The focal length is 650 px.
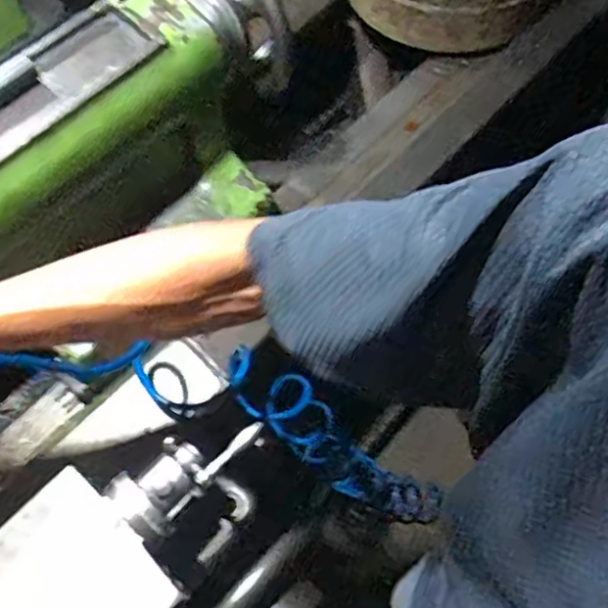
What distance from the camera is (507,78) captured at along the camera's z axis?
3.135 feet

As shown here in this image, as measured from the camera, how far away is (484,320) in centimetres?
29.7

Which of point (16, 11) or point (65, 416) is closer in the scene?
point (65, 416)

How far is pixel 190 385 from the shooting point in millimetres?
683

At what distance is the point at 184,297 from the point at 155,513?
0.678 feet

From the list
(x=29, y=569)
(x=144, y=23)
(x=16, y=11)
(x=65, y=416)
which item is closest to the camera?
(x=29, y=569)

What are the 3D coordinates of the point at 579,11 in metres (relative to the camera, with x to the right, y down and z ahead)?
(0.366, -0.391, 0.864)

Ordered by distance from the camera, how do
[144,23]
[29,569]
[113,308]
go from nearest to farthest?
[113,308]
[29,569]
[144,23]

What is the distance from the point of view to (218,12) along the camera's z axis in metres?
0.593

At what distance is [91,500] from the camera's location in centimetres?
52.1

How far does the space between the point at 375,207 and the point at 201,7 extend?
0.362 metres

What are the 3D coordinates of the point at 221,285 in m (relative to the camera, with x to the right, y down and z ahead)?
(-0.053, -0.012, 0.410)

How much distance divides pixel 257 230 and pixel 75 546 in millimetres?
300

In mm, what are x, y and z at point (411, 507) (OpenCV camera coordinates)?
(211, 402, 1330)

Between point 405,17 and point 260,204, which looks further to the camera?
point 405,17

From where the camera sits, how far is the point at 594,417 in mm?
258

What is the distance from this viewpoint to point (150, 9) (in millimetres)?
576

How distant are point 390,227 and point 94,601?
1.227 feet

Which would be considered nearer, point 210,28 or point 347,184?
point 210,28

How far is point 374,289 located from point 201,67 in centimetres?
38.1

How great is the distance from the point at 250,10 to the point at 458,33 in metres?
0.399

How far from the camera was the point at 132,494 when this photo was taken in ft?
1.685

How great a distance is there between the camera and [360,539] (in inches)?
53.35
